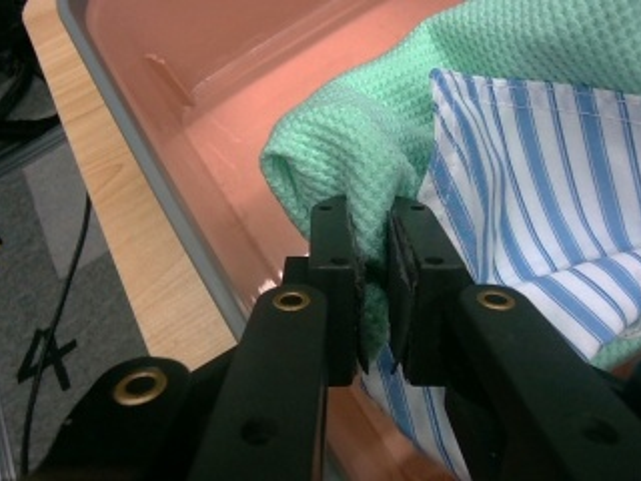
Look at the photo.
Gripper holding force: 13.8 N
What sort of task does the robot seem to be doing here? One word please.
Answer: Grasping
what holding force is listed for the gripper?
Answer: 13.8 N
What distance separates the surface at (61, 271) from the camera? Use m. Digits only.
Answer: 1.033
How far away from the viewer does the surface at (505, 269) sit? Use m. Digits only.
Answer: 0.111
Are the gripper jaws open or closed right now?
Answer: Closed on some fabric
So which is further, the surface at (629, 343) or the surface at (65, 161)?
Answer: surface at (65, 161)
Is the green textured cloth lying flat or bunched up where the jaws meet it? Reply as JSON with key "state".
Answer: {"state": "bunched up"}
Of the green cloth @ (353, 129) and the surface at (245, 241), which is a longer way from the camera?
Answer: surface at (245, 241)
